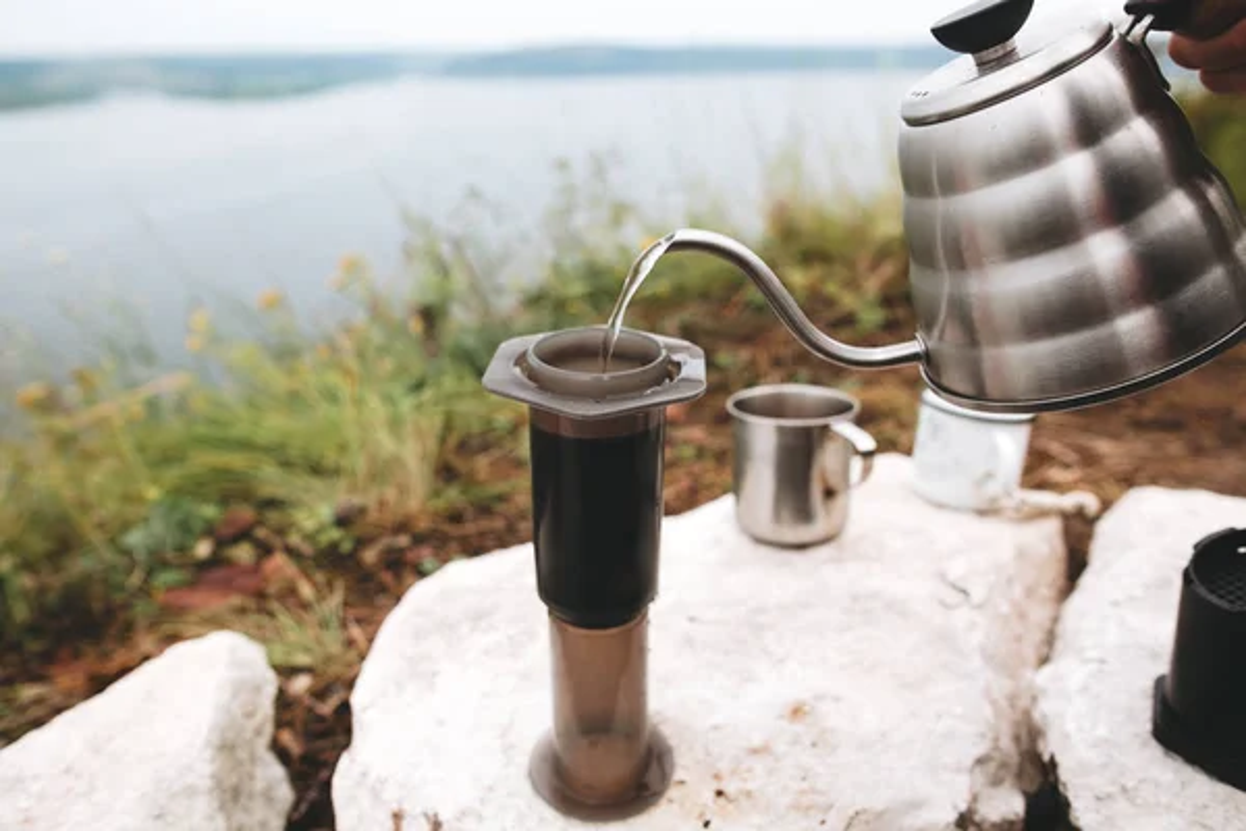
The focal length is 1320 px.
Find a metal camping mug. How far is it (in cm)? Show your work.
Pixel: (796, 462)
Edge pixels: (792, 545), (800, 385)
Apparent size = sqrt((800 - 792)**2 + (545 - 385)**2) = 160 px
Physical size ~ 10.1 cm
Distance = focal length * physical size / apparent size = 1320 * 10.1 / 160 = 83.3 cm
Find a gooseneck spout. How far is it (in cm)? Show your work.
Pixel: (790, 304)
Edge pixels: (671, 233), (921, 362)
Apparent size = sqrt((921 - 671)**2 + (362 - 233)**2) = 281 px
Physical size ~ 12.3 cm
Distance = focal length * physical size / apparent size = 1320 * 12.3 / 281 = 57.8 cm
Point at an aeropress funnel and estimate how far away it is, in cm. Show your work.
Pixel: (597, 549)
Edge pixels: (597, 329), (601, 819)
Apparent size = sqrt((601 - 597)**2 + (819 - 329)**2) = 490 px
Physical size ~ 22.0 cm
Distance = focal length * physical size / apparent size = 1320 * 22.0 / 490 = 59.3 cm
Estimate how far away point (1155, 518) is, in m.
0.896
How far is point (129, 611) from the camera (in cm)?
100.7
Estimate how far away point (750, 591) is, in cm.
81.4
